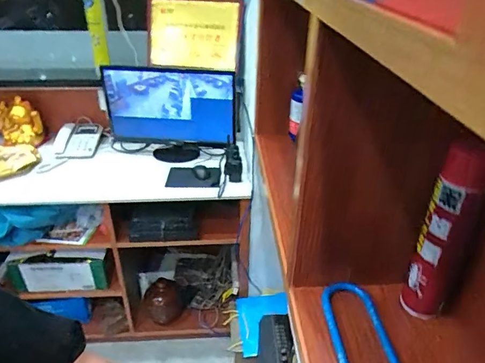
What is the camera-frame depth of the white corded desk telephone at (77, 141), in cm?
165.8
